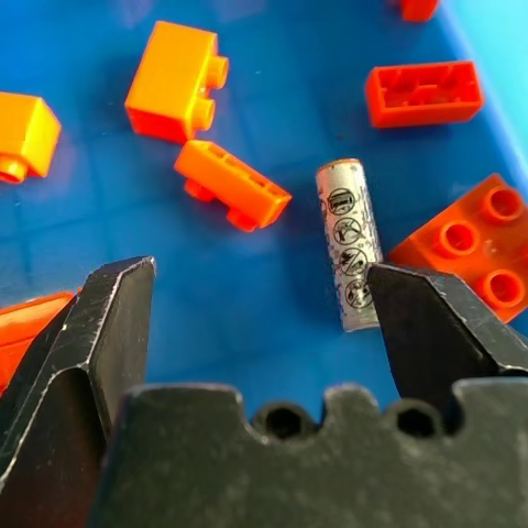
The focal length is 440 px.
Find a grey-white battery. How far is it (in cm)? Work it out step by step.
Location: (344, 200)
Edges: (338, 161), (369, 326)
Apparent span = sqrt((369 - 338)^2 + (326 - 161)^2) = 168 px
Physical span ≈ 4.7 cm
Distance = focal length * physical span / apparent span = 440 * 4.7 / 168 = 12.3 cm
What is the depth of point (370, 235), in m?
0.12
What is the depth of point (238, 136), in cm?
14.2
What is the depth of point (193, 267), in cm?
13.0
